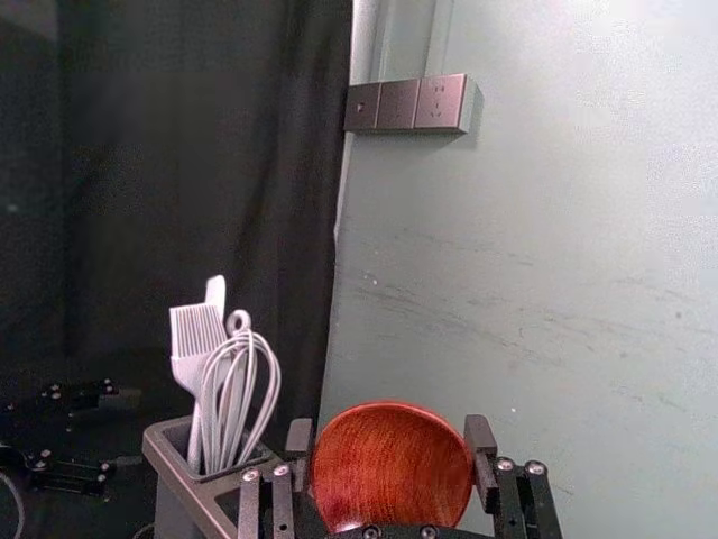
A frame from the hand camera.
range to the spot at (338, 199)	93.3 centimetres.
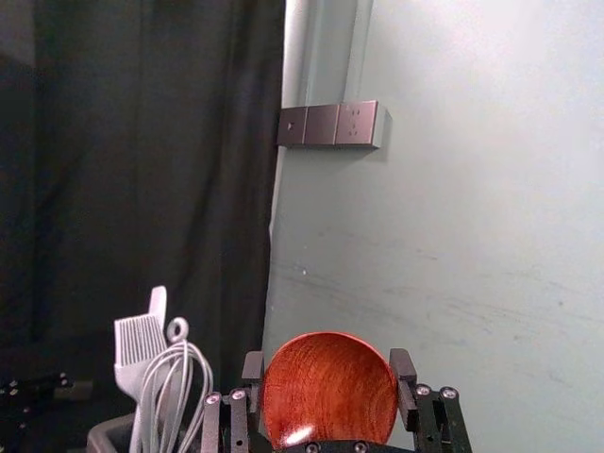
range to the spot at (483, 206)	62.8 centimetres.
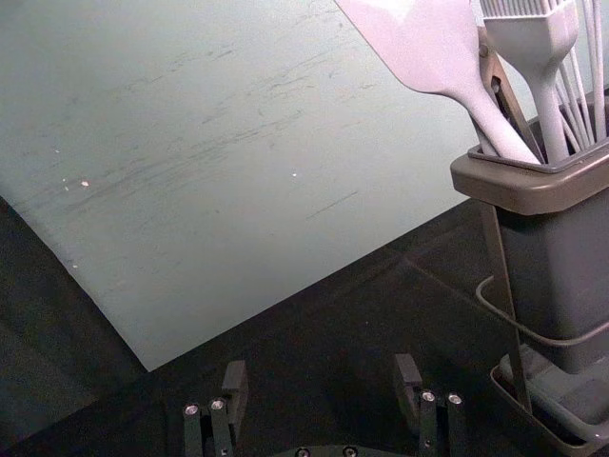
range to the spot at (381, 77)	70.3 centimetres.
